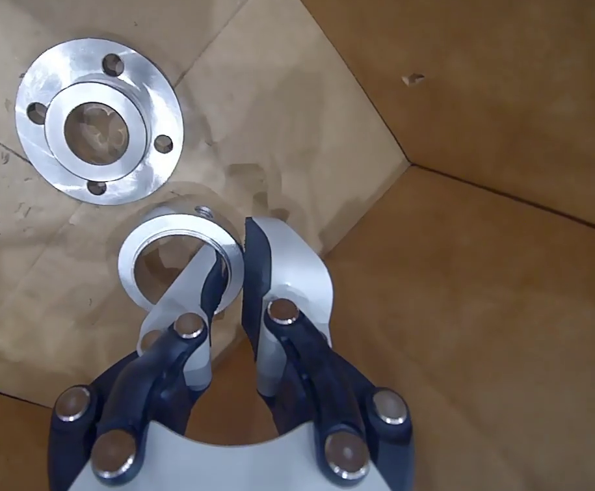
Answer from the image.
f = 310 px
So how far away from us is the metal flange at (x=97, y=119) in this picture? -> 10.5 cm
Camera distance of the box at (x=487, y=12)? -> 7.6 cm
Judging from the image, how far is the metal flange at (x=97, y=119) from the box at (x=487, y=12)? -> 12.5 cm
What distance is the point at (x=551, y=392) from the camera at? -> 10.2 cm
